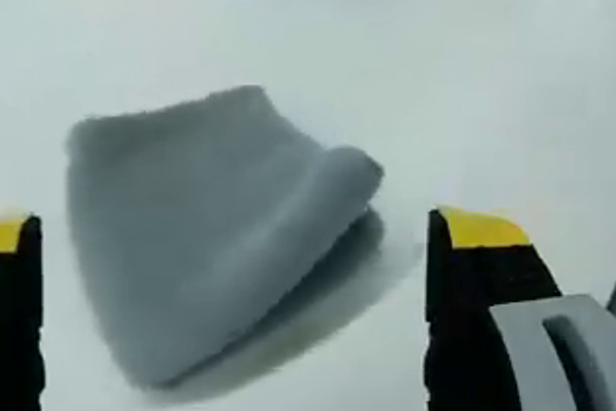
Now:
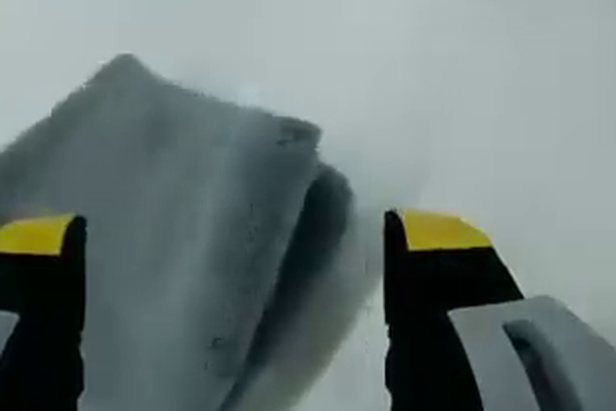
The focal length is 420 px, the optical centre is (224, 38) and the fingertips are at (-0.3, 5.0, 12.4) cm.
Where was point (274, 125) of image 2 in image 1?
[357, 156]
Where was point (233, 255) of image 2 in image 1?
[296, 237]
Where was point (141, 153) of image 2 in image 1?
[247, 154]
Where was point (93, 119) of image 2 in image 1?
[220, 119]
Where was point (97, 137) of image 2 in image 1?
[219, 133]
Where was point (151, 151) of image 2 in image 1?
[255, 155]
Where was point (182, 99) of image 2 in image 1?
[292, 129]
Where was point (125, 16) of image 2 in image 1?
[254, 55]
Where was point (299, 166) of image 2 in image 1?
[365, 190]
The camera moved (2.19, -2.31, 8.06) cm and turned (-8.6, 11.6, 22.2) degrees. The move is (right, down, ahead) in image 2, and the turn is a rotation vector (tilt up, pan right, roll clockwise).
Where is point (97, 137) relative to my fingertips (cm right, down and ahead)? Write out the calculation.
In image 1: (219, 133)
Lens distortion: too large to triangulate
Estimated depth ≈ 20.9 cm
Right of the camera ≈ -6.7 cm
Down from the camera ≈ 5.2 cm
From the fingertips = (right, down, depth) - fingertips = (-6.7, 5.2, 20.9) - (-0.3, 5.0, 12.4) = (-6.4, 0.2, 8.5) cm
Would closing now pinch that exact spot? no
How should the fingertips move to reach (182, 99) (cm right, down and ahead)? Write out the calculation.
In image 1: (292, 129)
Lens distortion: small
Corrected for the turn = (292, 129) rotated by (8.6, -11.6, -22.2) degrees = (224, 50)
Parallax in y = 50 - 99 = -49 px
Pixels from centre = 50 - 38 = 12 px
Depth = (focal length × move down - pixels from centre × move ahead) / parallax = (420 × (-2.31) - 12 × 8.06) / (-49) = (-970.2 - 96.72) / (-49) = -1066.92 / (-49) = 21.8 cm
Right of the camera = (x - centre x) × depth / focal length = (182 - 224) × 21.8 / 420 = -2.2 cm
Down from the camera = (y - centre y) × depth / focal length = (99 - 38) × 21.8 / 420 = 3.2 cm
From the fingertips = (right, down, depth) - fingertips = (-2.2, 3.2, 21.8) - (-0.3, 5.0, 12.4) = (-1.9, -1.8, 9.4) cm
Would closing now pinch that exact spot? no
